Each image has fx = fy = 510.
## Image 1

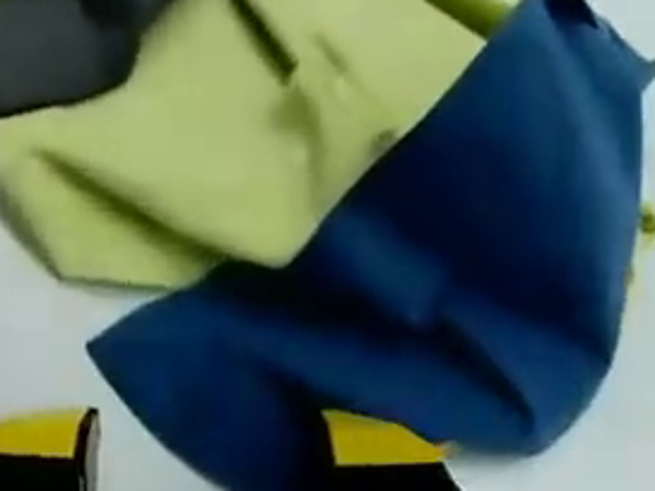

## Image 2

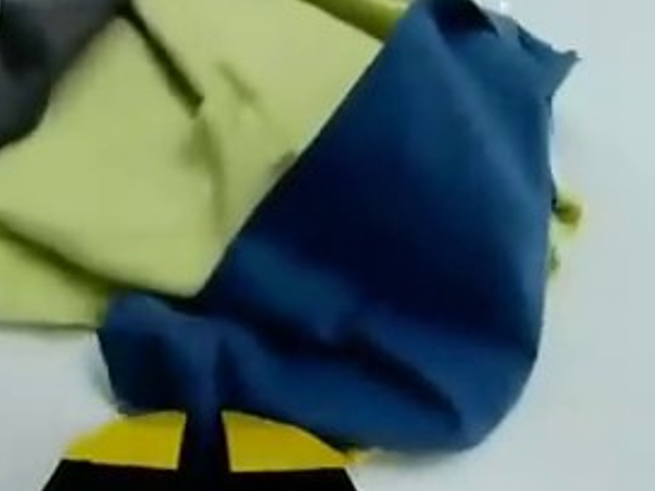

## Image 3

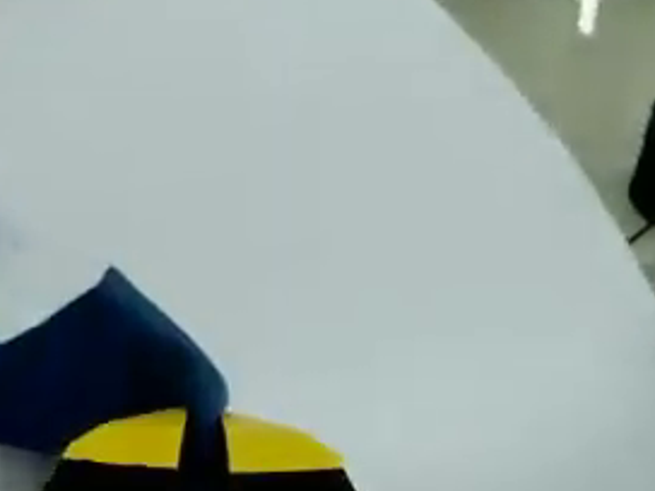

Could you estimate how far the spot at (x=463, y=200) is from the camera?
28.0 centimeters

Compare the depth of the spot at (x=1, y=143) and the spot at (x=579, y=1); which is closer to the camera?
the spot at (x=1, y=143)

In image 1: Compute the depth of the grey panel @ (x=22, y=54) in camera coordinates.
17.4 centimeters

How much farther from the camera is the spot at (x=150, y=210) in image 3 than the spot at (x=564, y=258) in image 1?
15.0 centimeters

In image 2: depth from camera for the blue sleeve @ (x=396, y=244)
14.0 centimeters

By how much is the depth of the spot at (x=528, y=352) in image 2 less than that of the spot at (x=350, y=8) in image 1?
8.6 centimeters

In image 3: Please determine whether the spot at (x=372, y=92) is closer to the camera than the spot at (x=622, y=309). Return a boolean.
false

